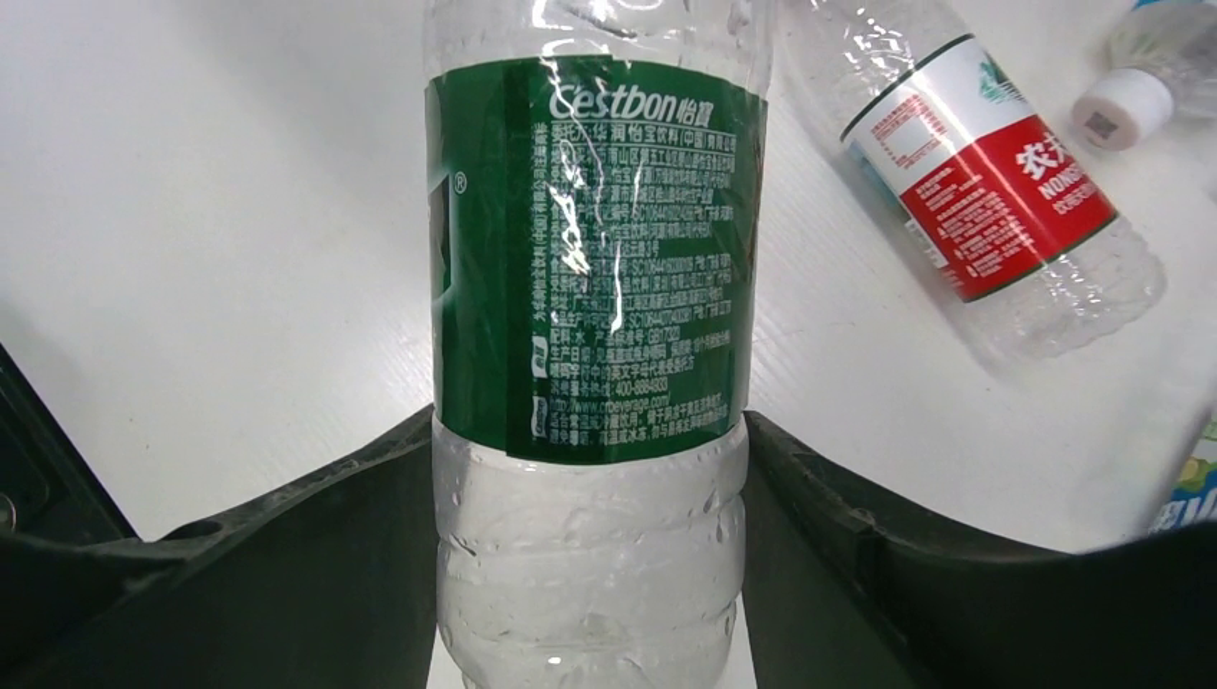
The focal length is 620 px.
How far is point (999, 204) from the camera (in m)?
0.234
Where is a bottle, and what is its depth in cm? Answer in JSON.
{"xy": [1041, 257], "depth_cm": 23.1}
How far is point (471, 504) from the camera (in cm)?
9.5
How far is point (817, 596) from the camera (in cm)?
8.2
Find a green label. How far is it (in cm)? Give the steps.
Pixel: (593, 151)
Edges: (596, 56), (596, 462)
Apparent size = 462 - 56 = 406 px
Real size: about 5.6 cm
Depth = focal length * real size / apparent size = 620 * 5.6 / 406 = 8.6 cm
